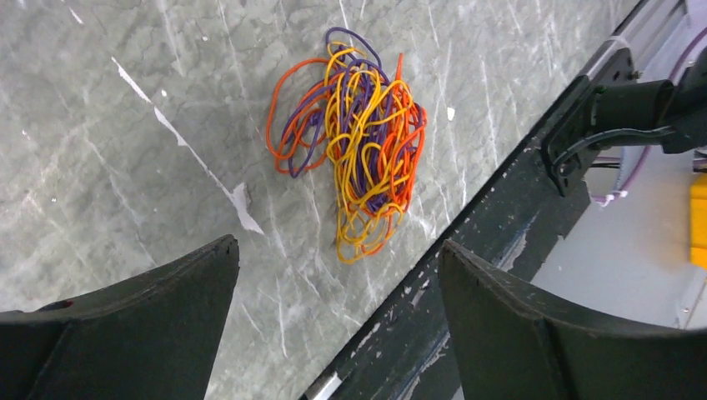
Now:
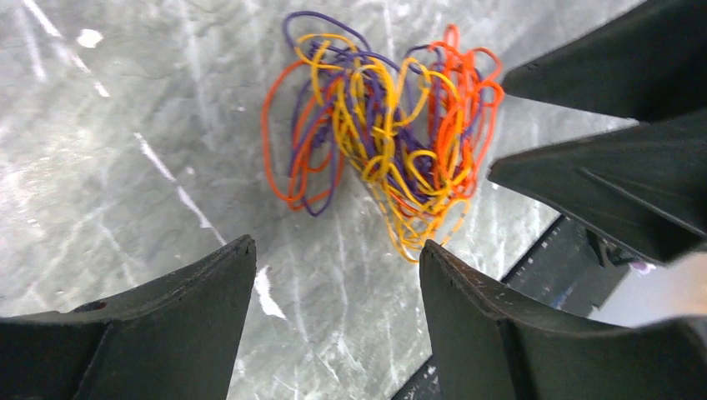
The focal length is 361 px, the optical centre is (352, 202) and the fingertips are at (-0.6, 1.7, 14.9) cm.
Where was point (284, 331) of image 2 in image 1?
[263, 245]
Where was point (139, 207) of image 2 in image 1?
[121, 125]
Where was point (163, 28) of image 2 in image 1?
out of view
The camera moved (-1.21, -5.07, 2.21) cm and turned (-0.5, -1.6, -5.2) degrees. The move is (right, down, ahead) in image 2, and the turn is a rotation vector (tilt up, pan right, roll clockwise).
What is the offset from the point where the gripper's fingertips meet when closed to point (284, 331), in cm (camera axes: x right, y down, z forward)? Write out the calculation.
Match in image 1: (263, 245)
Lens distortion: small
Without the rotation = (263, 245) rotated by (0.5, 1.6, 5.2) degrees = (270, 234)
Parallax in y = 234 − 331 = -97 px
Pixels from centre = 234 − 202 = 32 px
Depth = (focal length × move down − pixels from centre × move ahead) ÷ parallax = (361 × (-5.07) − 32 × 2.21) ÷ (-97) = (-1830.27 − 70.72) ÷ (-97) = -1900.99 ÷ (-97) = 19.6 cm
Right of the camera = (x − centre x) × depth ÷ focal length = (284 − 352) × 19.6 ÷ 361 = -3.7 cm
Down from the camera = (y − centre y) × depth ÷ focal length = (331 − 202) × 19.6 ÷ 361 = 7.0 cm
Offset = (right, down, depth) − fingertips = (-3.7, 7.0, 19.6) − (-0.6, 1.7, 14.9) = (-3.1, 5.3, 4.7) cm
Would closing now pinch that exact spot? no
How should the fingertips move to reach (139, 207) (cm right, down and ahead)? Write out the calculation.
Match in image 1: (121, 125)
Lens distortion: small
Without the rotation = (121, 125) rotated by (0.5, 1.6, 5.2) degrees = (142, 103)
Parallax in y = 103 − 207 = -104 px
Pixels from centre = 103 − 202 = -99 px
Depth = (focal length × move down − pixels from centre × move ahead) ÷ parallax = (361 × (-5.07) − (-99) × 2.21) ÷ (-104) = (-1830.27 − (-218.79)) ÷ (-104) = -1611.48 ÷ (-104) = 15.5 cm
Right of the camera = (x − centre x) × depth ÷ focal length = (139 − 352) × 15.5 ÷ 361 = -9.1 cm
Down from the camera = (y − centre y) × depth ÷ focal length = (207 − 202) × 15.5 ÷ 361 = 0.2 cm
Offset = (right, down, depth) − fingertips = (-9.1, 0.2, 15.5) − (-0.6, 1.7, 14.9) = (-8.5, -1.5, 0.6) cm
Would closing now pinch that exact spot? no
